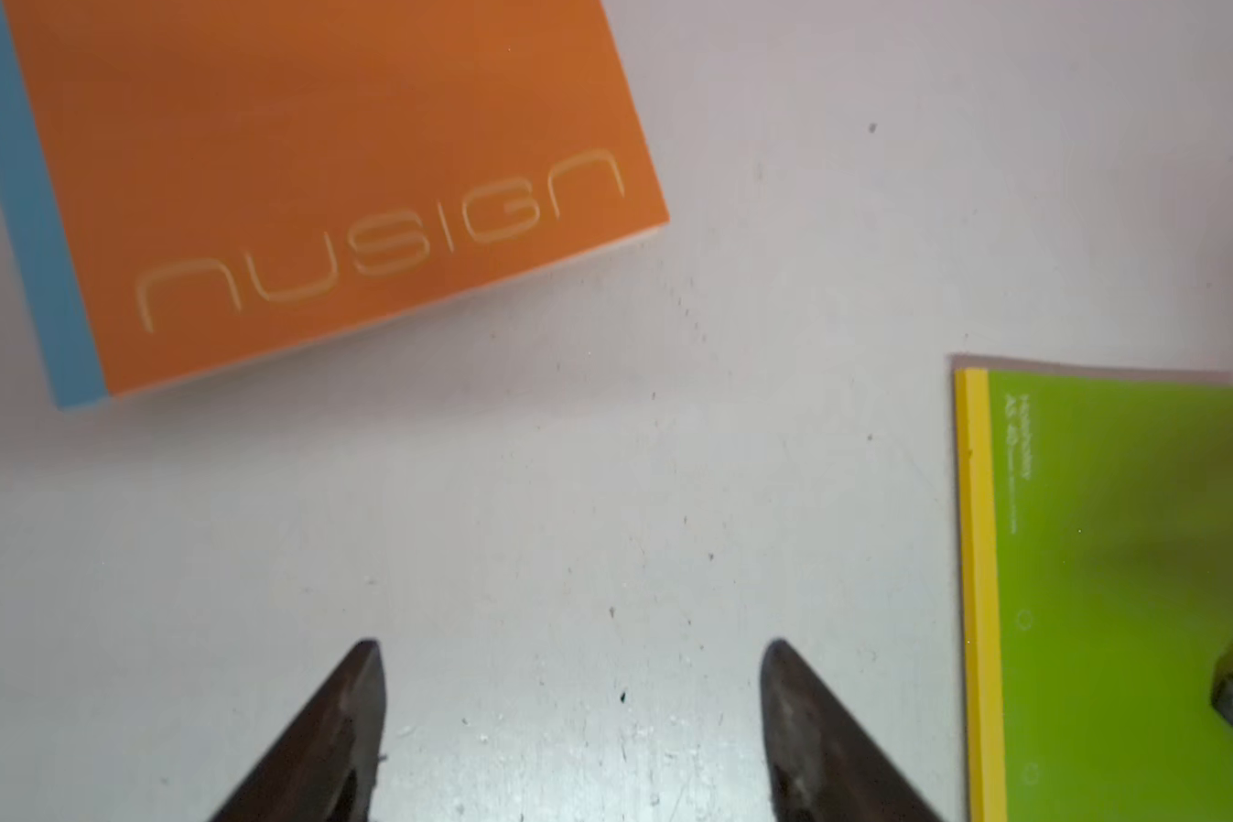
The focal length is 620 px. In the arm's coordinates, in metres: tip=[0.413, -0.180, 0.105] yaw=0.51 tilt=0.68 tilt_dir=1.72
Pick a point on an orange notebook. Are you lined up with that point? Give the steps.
Orange notebook: at (301, 73)
Where the gripper would land, going straight down: (484, 564)
Gap right in the picture: about -0.053 m
Gap up in the picture: about 0.120 m
Picture right, in the arm's axes = (cos(yaw), sin(yaw)) = (cos(0.51), sin(0.51)) = (0.873, 0.488)
Picture up, in the arm's axes = (-sin(yaw), cos(yaw)) = (-0.488, 0.873)
Move = gap right * picture right + gap up * picture up = -0.053 * (0.873, 0.488) + 0.120 * (-0.488, 0.873) = (-0.105, 0.079) m
Goal = tip + move = (0.413, -0.180) + (-0.105, 0.079) = (0.308, -0.101) m
Length of the move = sqrt((-0.105)^2 + 0.079^2) = 0.131 m
Lined up (within 0.02 m)? 0.131 >= 0.02, so no
